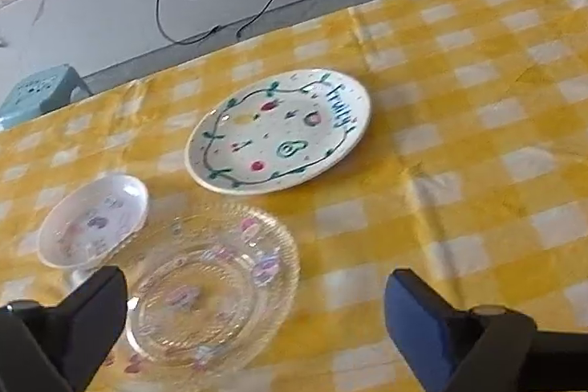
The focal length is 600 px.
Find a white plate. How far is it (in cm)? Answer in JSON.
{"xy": [282, 128], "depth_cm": 44.4}
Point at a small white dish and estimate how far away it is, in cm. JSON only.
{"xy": [104, 212], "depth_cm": 44.2}
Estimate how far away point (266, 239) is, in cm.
35.4
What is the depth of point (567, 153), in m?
0.331
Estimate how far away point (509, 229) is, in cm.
30.7
